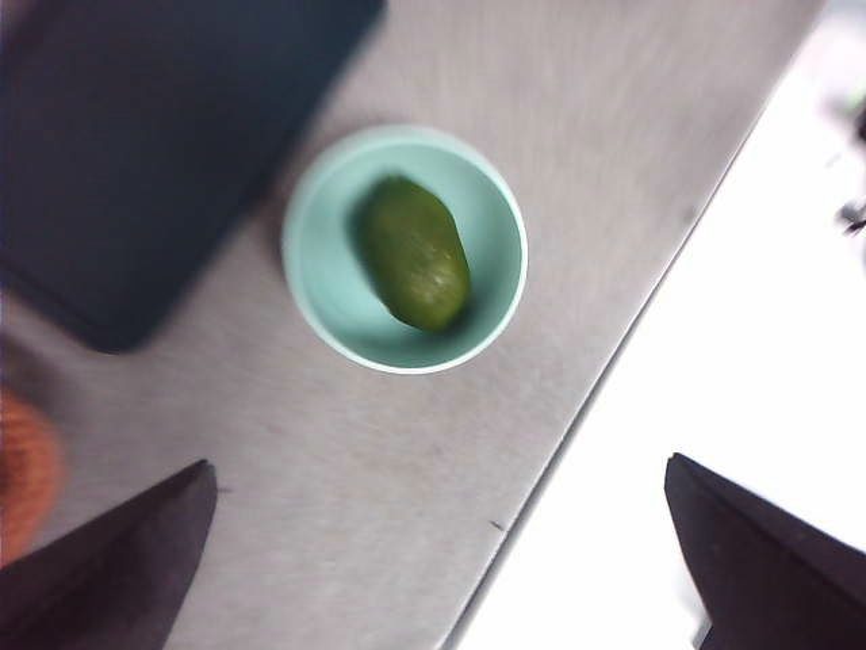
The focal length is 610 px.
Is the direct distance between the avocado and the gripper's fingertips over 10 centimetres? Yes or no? Yes
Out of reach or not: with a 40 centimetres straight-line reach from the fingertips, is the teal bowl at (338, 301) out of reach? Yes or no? No
